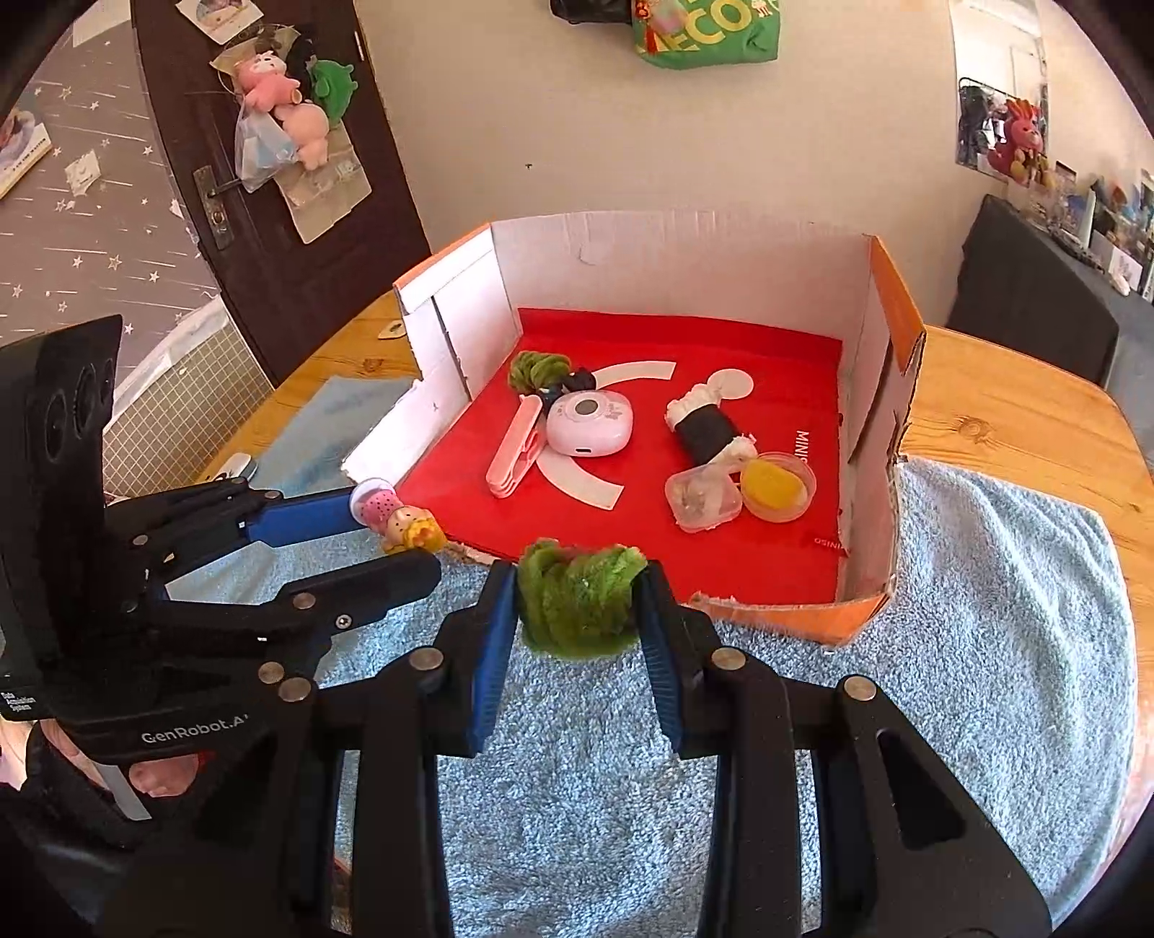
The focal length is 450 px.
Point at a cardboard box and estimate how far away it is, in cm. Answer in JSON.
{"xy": [743, 268], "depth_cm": 26.1}
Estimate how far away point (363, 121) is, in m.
1.065
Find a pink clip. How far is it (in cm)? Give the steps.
Pixel: (523, 444)
Endpoints: (497, 496), (542, 403)
Apparent span = √((542 − 497)² + (496 − 403)²) = 103 px
Actual span ≈ 6.2 cm
Distance = focal length × actual span / apparent span = 450 × 6.2 / 103 = 27.1 cm
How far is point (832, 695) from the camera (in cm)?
6.7
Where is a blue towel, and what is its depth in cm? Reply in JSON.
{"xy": [539, 838], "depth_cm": 13.3}
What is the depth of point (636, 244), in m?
0.283
